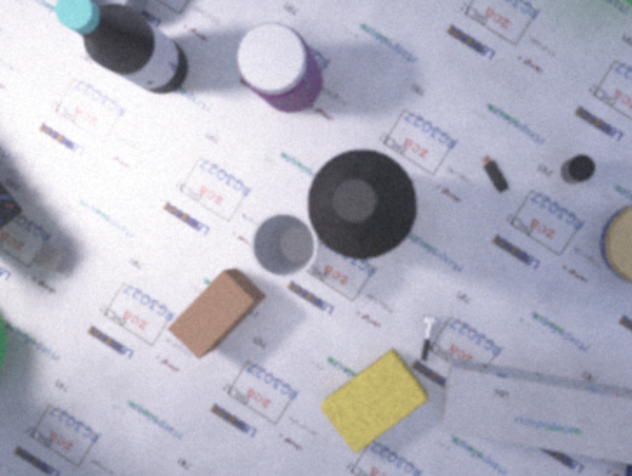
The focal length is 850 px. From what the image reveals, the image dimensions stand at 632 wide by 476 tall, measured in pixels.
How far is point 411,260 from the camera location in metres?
0.906

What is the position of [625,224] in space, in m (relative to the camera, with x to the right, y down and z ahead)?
(0.314, -0.015, 0.844)

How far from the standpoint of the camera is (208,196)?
0.932 metres

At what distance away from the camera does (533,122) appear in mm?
890

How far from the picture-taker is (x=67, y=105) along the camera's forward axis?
37.40 inches

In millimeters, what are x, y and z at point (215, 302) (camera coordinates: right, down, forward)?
(-101, 65, 863)

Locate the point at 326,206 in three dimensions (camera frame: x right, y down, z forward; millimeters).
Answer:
(8, -23, 646)

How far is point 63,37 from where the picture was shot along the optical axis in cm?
95.0

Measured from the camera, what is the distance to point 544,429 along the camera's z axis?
0.818 m

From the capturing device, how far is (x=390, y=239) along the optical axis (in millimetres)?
663

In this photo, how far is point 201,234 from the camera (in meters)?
0.933

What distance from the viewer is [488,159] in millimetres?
892
